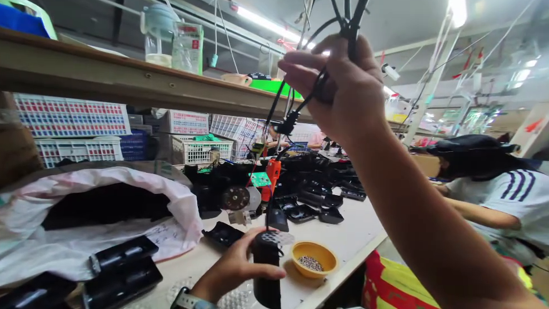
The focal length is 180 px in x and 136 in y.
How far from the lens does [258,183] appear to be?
0.27 metres

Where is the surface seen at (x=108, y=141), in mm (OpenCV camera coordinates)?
(-1421, -158, 1319)

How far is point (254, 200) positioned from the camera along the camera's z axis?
248 millimetres

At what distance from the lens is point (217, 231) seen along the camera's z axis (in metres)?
0.50

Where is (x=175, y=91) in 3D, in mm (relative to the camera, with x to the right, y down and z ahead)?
(-196, -165, 330)

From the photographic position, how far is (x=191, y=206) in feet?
1.41

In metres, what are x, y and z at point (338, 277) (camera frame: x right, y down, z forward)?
(0.144, 0.370, 0.401)

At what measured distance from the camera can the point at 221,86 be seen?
0.37m

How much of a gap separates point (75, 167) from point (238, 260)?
63.8 centimetres

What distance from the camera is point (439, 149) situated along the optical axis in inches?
39.44

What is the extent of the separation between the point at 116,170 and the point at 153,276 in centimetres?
30.3

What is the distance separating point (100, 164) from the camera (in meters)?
0.54

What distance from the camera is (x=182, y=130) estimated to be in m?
2.43

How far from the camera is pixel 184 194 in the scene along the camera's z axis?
41.6 centimetres

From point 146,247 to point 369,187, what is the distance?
53.4 cm
